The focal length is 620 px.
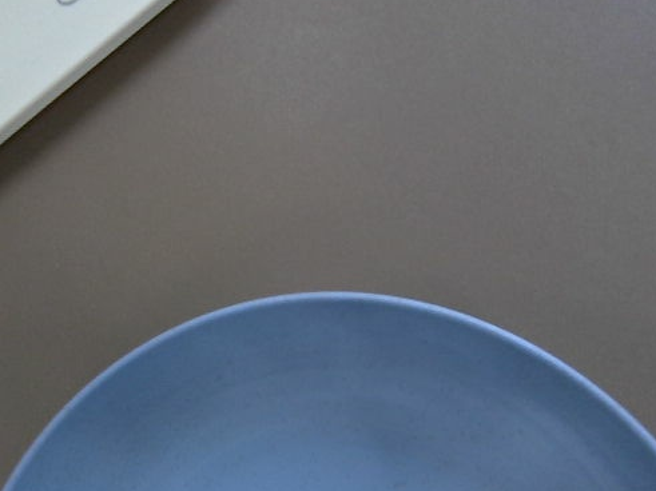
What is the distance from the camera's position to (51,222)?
23.0cm

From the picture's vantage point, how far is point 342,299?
18.0cm

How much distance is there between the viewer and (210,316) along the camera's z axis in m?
0.181

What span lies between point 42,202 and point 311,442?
136 millimetres

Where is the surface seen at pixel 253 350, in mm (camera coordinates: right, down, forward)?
(-23, 32, 188)

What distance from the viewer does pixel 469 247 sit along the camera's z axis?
0.210m

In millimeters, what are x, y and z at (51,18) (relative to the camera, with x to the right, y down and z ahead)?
(-113, -93, 251)

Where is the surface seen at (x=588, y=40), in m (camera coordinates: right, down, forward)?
(0.091, -0.072, 0.223)

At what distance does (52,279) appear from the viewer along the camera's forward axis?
0.224m

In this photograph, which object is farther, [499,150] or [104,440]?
[499,150]

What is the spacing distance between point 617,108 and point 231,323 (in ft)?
0.488

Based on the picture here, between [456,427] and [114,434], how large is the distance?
10.5 cm

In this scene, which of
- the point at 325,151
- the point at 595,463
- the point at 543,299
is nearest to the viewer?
the point at 595,463

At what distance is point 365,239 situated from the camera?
215 mm

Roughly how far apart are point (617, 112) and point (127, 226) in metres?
0.177

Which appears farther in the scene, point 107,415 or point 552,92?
point 552,92

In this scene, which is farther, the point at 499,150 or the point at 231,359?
the point at 499,150

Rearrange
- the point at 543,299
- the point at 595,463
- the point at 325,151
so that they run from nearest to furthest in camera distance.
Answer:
the point at 595,463 → the point at 543,299 → the point at 325,151

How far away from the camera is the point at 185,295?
21.7 centimetres

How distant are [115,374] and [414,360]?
0.089 m

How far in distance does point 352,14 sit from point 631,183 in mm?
116

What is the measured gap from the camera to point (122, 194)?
22.9 cm

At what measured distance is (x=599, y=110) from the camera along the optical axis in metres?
0.217
